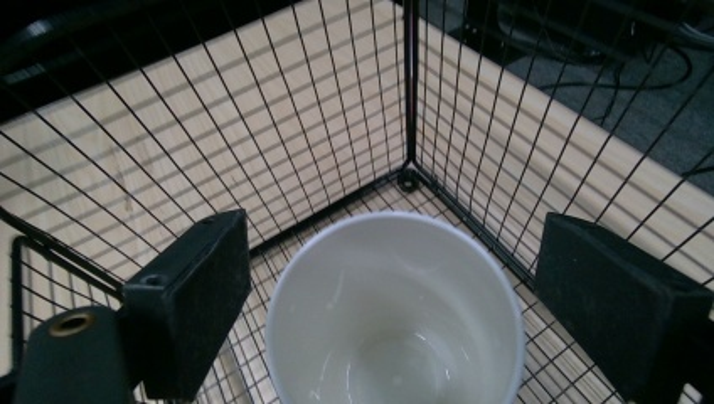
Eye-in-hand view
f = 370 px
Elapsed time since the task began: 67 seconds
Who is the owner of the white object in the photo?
The photo does not show who owns it, so I cannot tell.
The point at [596, 271] closer than 8.7 cm to the lens? True or false?
true
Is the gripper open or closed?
It is open.
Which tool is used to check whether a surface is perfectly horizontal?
A spirit level
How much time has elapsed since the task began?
67 seconds
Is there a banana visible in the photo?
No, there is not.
